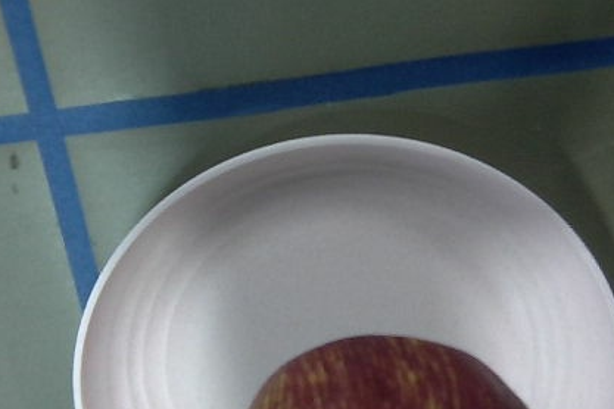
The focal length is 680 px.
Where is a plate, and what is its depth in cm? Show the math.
Location: (304, 243)
Edge pixels: (78, 338), (605, 282)
Size in the image = sqrt((605 - 78)^2 + (338 - 282)^2) = 530 px
Actual size ≈ 18.3 cm
Distance = focal length * actual size / size in the image = 680 * 18.3 / 530 = 23.5 cm
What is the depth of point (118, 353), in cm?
25.3
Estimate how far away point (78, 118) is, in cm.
24.1
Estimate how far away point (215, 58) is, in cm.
23.5
